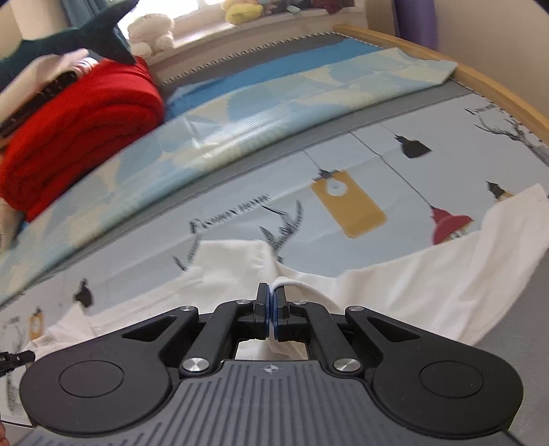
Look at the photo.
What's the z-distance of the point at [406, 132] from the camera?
Estimated at 398mm.
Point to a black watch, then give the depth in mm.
I can't find the black watch in this picture.
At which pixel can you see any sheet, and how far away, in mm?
[343, 161], 384mm
